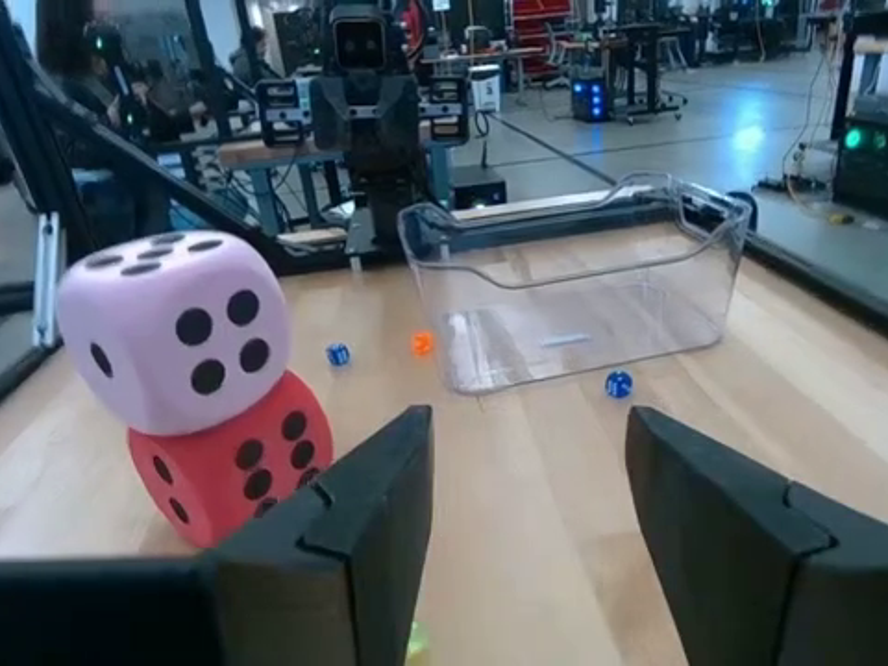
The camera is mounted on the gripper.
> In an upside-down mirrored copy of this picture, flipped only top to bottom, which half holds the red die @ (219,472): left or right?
left
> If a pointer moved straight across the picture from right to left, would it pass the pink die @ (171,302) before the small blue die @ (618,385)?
no
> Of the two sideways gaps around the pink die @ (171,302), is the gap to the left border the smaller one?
yes
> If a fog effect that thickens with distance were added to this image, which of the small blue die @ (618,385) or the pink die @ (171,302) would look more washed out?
the small blue die
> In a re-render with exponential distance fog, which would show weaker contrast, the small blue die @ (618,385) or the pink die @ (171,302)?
the small blue die
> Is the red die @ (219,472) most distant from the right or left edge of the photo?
right
